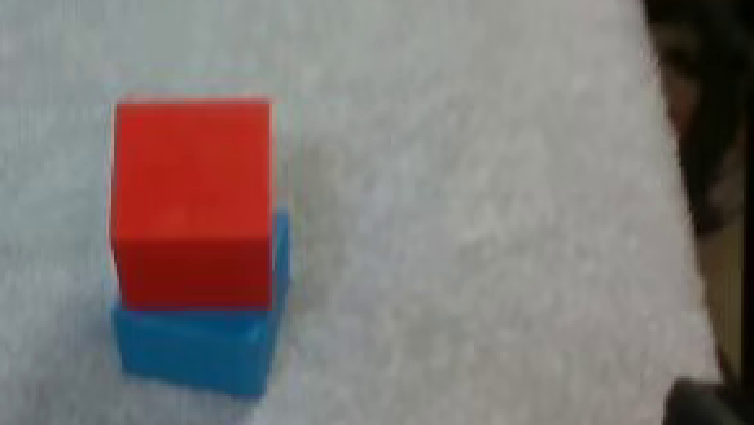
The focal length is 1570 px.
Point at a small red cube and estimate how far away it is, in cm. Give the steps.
Location: (190, 159)
Edge pixels: (191, 102), (191, 309)
Size in pixels = 309 - 102 = 207 px
Physical size: about 5.4 cm
Depth = focal length * physical size / size in pixels = 1570 * 5.4 / 207 = 41.0 cm
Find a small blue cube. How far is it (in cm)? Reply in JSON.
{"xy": [221, 351], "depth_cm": 41.5}
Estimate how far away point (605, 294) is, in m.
0.454
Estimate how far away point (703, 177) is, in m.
1.033
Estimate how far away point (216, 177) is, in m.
0.387
